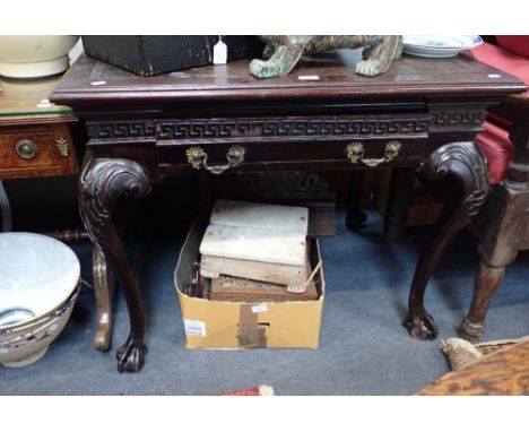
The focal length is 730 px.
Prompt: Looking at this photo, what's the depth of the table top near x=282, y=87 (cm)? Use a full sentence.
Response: The table top near x=282, y=87 sits 141 cm from the camera.

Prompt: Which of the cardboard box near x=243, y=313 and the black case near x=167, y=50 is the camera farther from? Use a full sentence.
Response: Between the cardboard box near x=243, y=313 and the black case near x=167, y=50, the greater distance from the camera belongs to the cardboard box.

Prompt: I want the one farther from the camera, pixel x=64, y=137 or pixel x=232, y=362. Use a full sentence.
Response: Comparing how far pixel x=64, y=137 and pixel x=232, y=362 are from the camera, the farther is pixel x=232, y=362.

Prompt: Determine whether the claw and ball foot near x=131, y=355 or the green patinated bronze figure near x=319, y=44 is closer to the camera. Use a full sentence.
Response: Of the green patinated bronze figure near x=319, y=44 and the claw and ball foot near x=131, y=355, the one nearer the lens is the green patinated bronze figure.

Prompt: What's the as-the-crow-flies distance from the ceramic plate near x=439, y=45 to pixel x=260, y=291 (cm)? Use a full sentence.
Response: The ceramic plate near x=439, y=45 and pixel x=260, y=291 sit about 70 cm from each other.

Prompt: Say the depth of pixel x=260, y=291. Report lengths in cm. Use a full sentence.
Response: The estimated depth of pixel x=260, y=291 from the camera is 178 cm.

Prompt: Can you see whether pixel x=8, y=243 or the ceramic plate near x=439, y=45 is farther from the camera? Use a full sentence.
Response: Between pixel x=8, y=243 and the ceramic plate near x=439, y=45, the one lying at greater depth is pixel x=8, y=243.

